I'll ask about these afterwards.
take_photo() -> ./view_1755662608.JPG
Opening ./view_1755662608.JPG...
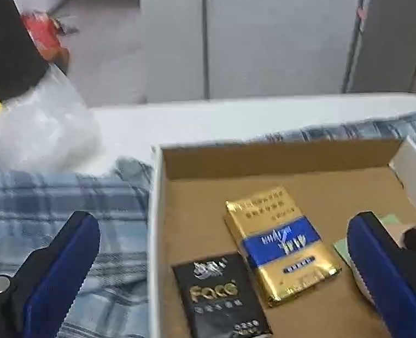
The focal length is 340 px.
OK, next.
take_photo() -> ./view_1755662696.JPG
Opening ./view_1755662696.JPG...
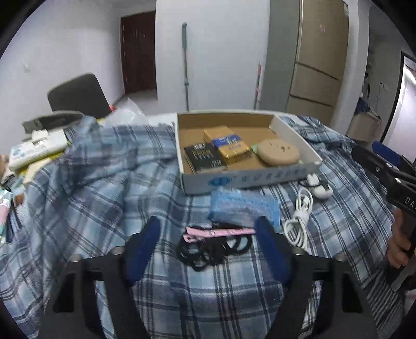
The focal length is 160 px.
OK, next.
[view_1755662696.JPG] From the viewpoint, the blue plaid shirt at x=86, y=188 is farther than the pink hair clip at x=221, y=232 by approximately 3 centimeters.
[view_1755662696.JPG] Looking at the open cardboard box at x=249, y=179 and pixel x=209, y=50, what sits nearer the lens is the open cardboard box at x=249, y=179.
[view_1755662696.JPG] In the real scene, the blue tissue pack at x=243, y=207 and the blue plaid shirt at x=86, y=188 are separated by 22 centimeters, point to point.
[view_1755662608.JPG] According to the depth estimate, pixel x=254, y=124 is 38 centimeters from the camera.
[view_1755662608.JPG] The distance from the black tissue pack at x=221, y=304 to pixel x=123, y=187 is 12 centimeters.
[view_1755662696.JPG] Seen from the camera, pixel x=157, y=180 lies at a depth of 23 centimeters.
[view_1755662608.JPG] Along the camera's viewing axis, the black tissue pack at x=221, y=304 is 20 centimeters out.
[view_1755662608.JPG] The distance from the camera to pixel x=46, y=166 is 27 centimeters.
